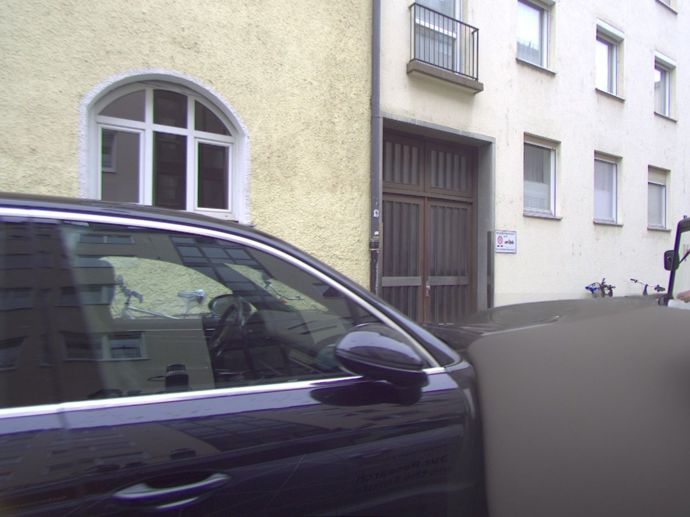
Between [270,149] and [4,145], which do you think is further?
[270,149]

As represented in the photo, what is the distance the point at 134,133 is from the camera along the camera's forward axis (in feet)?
16.4

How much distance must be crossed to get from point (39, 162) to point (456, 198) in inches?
244

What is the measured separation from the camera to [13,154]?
4.17m

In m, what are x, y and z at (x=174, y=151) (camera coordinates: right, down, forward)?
(-4.15, -2.51, 10.41)

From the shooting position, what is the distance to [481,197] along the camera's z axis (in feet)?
25.4

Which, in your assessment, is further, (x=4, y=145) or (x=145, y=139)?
(x=145, y=139)

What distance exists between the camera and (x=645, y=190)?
10.9 m

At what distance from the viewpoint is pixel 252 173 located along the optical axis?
17.7 ft

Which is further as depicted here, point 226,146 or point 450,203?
point 450,203

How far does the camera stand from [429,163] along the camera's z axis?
24.4 ft

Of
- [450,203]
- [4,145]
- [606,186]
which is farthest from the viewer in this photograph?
[606,186]

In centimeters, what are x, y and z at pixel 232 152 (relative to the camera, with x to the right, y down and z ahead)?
(-145, -132, 551)

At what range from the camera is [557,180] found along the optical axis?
8777 mm

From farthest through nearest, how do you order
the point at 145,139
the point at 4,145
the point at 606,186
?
the point at 606,186 → the point at 145,139 → the point at 4,145

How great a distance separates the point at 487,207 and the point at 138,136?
566 cm

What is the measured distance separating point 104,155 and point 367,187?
688cm

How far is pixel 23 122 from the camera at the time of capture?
423 cm

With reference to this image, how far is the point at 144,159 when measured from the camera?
4.99m

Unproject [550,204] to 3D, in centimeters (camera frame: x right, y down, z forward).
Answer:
(427, -108, 881)

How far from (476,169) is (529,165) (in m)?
1.81

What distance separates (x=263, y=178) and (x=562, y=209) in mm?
6481

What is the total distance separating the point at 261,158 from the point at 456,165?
156 inches
